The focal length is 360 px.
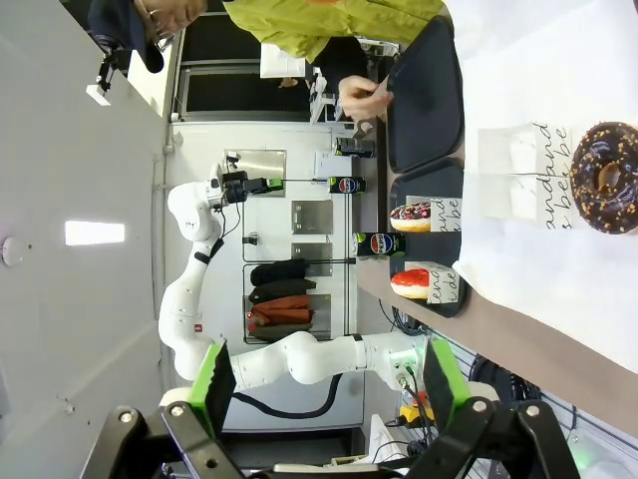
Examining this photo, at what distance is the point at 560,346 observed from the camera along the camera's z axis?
1.035 feet

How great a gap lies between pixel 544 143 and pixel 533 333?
218 millimetres

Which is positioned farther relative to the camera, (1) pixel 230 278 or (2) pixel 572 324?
(1) pixel 230 278

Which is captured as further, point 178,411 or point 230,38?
point 230,38

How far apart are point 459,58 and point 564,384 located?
0.44 metres

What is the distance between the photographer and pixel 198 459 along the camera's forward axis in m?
0.08

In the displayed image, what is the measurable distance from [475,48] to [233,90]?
3.45m

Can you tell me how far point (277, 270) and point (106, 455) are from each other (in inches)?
112.86

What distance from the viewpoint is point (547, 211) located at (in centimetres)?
28.8

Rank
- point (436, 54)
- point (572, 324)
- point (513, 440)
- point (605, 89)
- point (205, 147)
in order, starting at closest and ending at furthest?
point (513, 440) < point (605, 89) < point (572, 324) < point (436, 54) < point (205, 147)

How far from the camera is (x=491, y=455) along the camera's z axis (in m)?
0.09

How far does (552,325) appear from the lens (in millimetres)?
322

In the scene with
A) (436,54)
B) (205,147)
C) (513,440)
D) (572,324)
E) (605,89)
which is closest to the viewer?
(513,440)

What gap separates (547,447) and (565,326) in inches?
11.68

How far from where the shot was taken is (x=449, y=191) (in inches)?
21.83

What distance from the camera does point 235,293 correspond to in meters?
2.96

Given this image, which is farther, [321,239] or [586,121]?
[321,239]

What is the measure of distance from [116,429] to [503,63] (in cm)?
48.4

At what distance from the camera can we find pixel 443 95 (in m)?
0.53

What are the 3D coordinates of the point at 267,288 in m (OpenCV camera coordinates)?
(-0.372, 0.308, 2.920)

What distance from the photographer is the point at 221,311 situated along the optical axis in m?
2.96

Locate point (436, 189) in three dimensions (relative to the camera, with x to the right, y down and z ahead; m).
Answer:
(0.210, -0.106, 0.594)

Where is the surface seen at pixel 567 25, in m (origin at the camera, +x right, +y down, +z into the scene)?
(0.252, -0.224, 0.244)
